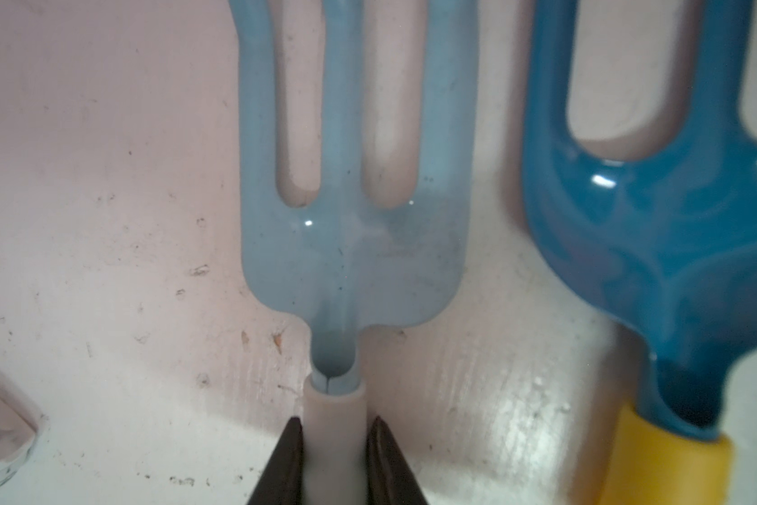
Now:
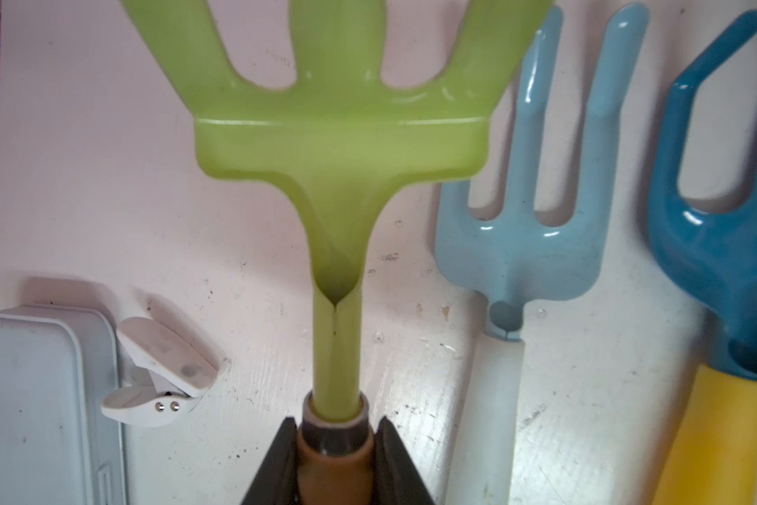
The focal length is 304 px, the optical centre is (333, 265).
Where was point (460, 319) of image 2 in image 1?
[297, 350]
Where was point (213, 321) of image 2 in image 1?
[20, 369]
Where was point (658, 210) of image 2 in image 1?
[542, 169]
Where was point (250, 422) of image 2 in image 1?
[83, 492]
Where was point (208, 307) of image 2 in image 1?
[11, 352]
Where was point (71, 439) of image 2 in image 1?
out of view
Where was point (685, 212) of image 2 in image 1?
[588, 169]
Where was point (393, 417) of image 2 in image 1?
[237, 483]
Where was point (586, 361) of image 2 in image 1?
[468, 401]
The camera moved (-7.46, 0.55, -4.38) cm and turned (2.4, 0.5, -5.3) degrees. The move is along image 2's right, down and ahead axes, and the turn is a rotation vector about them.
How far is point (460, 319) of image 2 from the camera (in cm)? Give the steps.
Same point in image 1: (297, 350)
Lens distortion: small
With the camera's turn undone = (297, 350) rotated by (-2.4, -0.5, 5.3) degrees = (285, 360)
Parallax in x = 285 − 460 = -175 px
Pixels from centre = 285 − 333 = -48 px
Depth = (focal length × move right − pixels from centre × move ahead) / parallax = (304 × (-7.46) − (-48) × (-4.38)) / (-175) = (-2267.84 − 210.24) / (-175) = -2478.08 / (-175) = 14.2 cm
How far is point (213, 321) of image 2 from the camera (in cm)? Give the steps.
Same point in image 1: (20, 369)
Lens distortion: small
With the camera's turn undone = (20, 369) rotated by (-2.4, -0.5, 5.3) degrees = (1, 354)
Parallax in x = 1 − 213 = -212 px
Pixels from centre = 1 − 333 = -332 px
Depth = (focal length × move right − pixels from centre × move ahead) / parallax = (304 × (-7.46) − (-332) × (-4.38)) / (-212) = (-2267.84 − 1454.16) / (-212) = -3722 / (-212) = 17.6 cm
